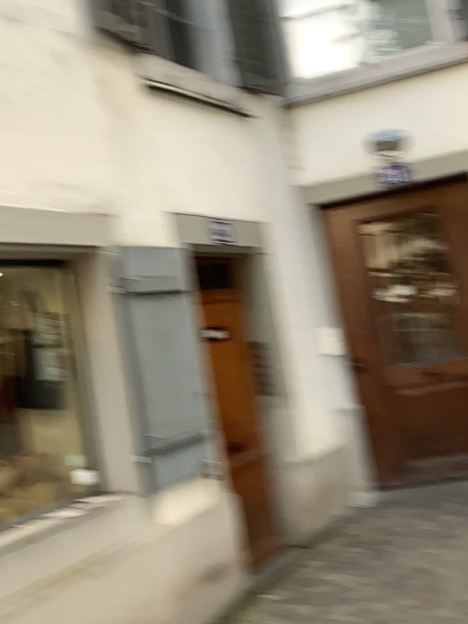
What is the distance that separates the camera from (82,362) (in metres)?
4.78

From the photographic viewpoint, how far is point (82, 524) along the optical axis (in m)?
4.11

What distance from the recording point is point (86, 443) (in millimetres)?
4821

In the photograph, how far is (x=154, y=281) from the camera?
15.9ft

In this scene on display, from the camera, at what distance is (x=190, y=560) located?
4.87 metres

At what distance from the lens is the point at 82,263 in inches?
185

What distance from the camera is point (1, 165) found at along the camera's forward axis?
4.05m

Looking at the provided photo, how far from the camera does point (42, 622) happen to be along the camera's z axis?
381 centimetres
